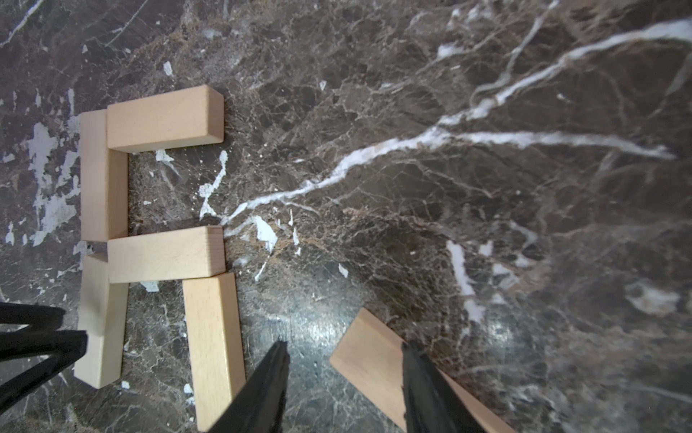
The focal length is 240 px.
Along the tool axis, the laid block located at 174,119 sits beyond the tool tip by 4 in.
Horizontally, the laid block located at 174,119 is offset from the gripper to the left.
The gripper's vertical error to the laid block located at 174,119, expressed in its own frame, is 3 in up.
